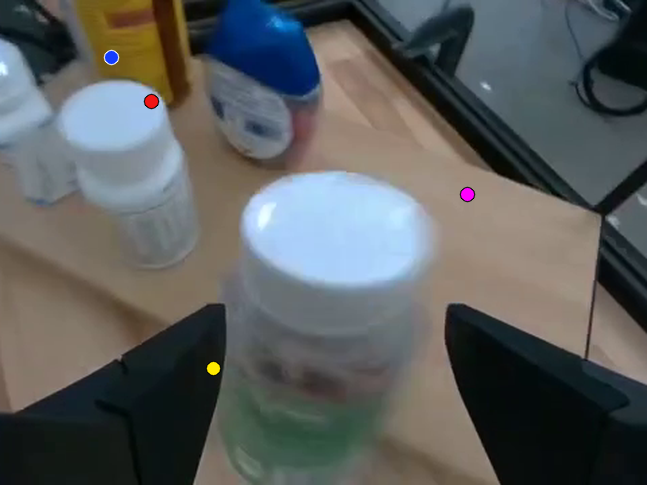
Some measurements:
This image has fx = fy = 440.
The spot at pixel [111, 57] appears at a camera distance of 26.2 centimetres.
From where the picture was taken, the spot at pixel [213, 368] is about 9.1 centimetres away.
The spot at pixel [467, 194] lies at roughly 30.4 centimetres from the camera.
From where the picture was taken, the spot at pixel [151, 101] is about 18.9 centimetres away.
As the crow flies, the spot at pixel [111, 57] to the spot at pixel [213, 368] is 24.6 centimetres.
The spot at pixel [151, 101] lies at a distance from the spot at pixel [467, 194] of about 21.0 centimetres.
